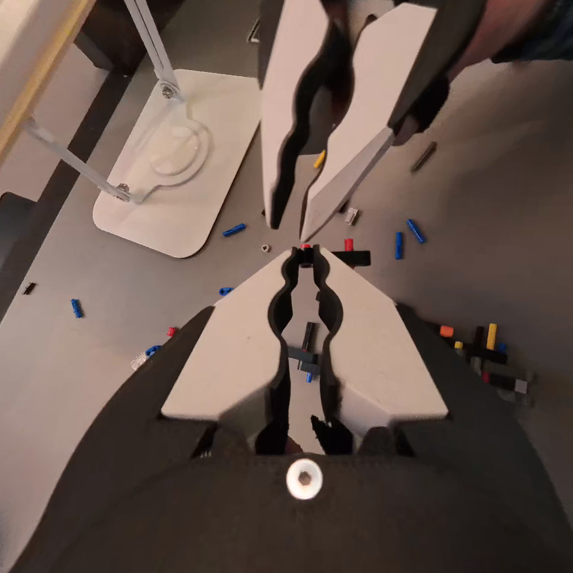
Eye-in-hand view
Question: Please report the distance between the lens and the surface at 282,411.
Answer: about 9.6 inches

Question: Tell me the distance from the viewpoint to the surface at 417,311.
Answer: about 9.1 inches

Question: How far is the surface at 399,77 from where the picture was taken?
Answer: about 4.2 inches

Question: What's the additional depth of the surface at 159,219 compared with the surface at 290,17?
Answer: about 8.2 inches

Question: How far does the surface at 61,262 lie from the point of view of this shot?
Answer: about 14.5 inches

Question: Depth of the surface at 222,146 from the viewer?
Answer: about 12.8 inches

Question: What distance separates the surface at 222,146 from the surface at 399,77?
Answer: about 10.1 inches

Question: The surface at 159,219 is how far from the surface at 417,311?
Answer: about 11.2 inches

